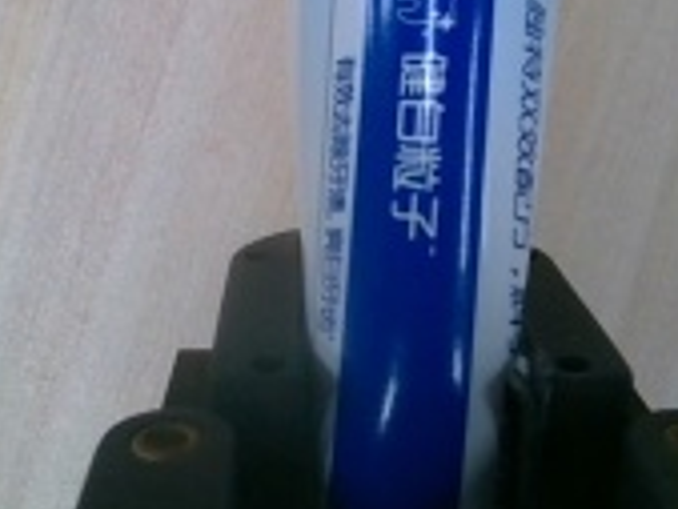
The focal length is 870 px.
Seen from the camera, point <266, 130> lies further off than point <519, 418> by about 6.1 cm.
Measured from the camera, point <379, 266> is 7.8 cm away.
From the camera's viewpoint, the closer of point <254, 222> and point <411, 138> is point <411, 138>.
